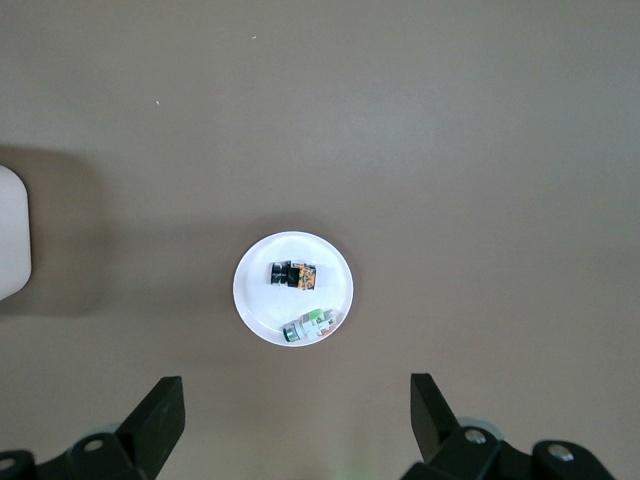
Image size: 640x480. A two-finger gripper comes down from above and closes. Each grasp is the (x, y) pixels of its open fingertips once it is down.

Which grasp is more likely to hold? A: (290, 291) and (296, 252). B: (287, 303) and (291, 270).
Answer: A

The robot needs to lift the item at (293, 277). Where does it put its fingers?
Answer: [[291, 289], [296, 255]]

